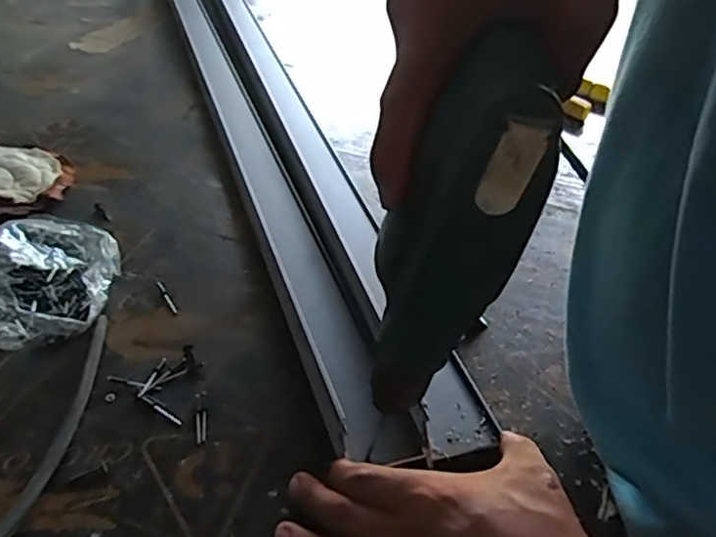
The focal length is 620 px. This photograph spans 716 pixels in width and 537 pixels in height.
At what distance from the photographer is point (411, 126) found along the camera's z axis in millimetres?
237

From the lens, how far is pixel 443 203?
0.228 metres

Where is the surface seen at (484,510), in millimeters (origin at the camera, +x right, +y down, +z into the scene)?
(62, 118, 307)

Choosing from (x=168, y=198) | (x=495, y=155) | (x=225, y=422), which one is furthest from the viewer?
(x=168, y=198)

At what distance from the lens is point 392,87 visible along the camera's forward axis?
0.796ft

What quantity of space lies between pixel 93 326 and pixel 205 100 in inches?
16.98

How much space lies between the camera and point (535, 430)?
41.5 centimetres

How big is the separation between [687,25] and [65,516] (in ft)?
1.249

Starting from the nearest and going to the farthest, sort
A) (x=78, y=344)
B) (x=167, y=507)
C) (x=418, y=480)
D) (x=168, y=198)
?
(x=418, y=480) < (x=167, y=507) < (x=78, y=344) < (x=168, y=198)

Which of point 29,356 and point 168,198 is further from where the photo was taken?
point 168,198

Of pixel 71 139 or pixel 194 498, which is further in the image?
pixel 71 139

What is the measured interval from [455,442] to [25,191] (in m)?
0.464

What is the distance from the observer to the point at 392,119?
9.47 inches

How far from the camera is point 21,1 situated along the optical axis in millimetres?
1103

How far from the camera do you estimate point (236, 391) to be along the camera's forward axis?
1.388 ft

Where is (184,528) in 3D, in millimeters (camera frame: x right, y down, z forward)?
(-96, 144, 342)

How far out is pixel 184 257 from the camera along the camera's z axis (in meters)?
0.541

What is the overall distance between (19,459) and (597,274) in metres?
0.348

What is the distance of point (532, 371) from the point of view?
457mm

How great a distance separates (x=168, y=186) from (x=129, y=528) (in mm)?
381

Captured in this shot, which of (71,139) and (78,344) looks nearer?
(78,344)

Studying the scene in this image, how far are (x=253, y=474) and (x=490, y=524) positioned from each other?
14.6 centimetres

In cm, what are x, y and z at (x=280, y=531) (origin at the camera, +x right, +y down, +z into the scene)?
(-4.2, 14.2, 33.5)
